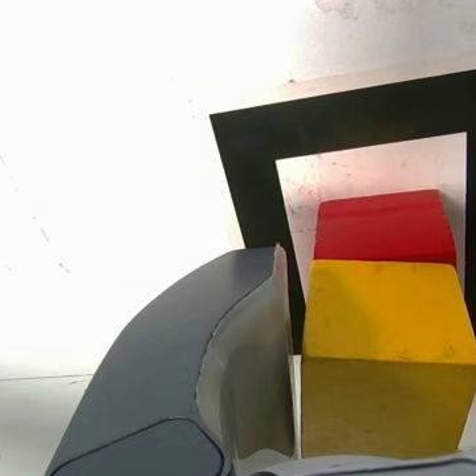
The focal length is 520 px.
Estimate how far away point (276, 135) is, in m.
0.168
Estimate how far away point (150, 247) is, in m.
0.199
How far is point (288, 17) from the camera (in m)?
0.146
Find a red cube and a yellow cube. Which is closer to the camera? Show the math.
Red cube: at (391, 227), depth: about 15.9 cm
Yellow cube: at (391, 359), depth: about 11.5 cm
Compare the depths: 11.5 < 15.9
Closer to the camera: yellow cube
